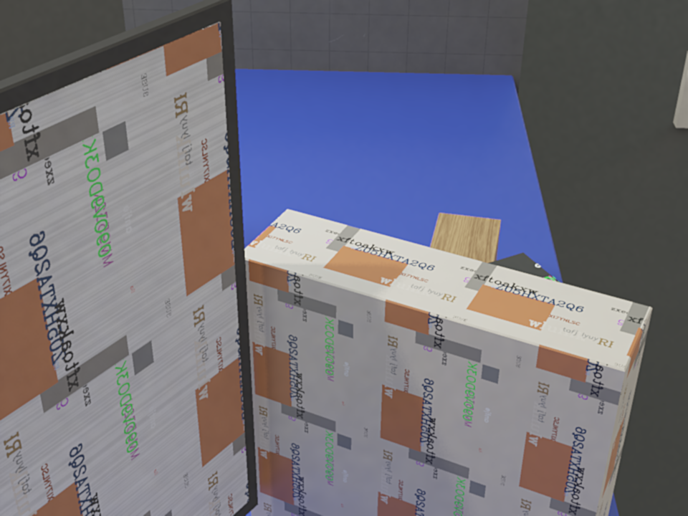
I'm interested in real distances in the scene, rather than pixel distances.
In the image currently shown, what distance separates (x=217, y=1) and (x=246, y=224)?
0.664m

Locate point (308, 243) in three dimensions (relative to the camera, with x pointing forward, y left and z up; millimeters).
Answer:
(572, 20, 8)

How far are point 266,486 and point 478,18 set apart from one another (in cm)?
93.4

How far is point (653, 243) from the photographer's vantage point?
281.4 centimetres

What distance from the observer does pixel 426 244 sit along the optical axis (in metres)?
1.093

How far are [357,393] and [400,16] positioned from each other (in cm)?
94.7

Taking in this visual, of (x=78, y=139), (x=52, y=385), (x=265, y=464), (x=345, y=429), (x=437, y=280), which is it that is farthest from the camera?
(x=265, y=464)

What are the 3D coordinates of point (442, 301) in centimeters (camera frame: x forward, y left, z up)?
(52.7, -5.0, -2.2)

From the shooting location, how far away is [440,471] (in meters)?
0.572

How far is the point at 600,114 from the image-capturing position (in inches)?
137.33

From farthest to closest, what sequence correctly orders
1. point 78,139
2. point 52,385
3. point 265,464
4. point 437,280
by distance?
point 265,464
point 437,280
point 52,385
point 78,139

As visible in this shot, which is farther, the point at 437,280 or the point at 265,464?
the point at 265,464

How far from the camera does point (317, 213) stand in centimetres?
114.4

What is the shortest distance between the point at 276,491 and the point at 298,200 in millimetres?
561

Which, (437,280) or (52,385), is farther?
(437,280)

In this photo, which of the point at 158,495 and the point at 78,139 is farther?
the point at 158,495

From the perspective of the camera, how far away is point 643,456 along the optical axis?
212.9cm

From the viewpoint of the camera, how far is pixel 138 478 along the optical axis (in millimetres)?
535

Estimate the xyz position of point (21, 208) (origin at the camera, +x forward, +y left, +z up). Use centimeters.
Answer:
(41.0, 12.7, 1.9)

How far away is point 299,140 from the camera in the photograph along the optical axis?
4.232ft

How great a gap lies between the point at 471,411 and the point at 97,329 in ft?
0.647

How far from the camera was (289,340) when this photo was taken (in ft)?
1.885

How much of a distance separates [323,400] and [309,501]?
0.283 ft
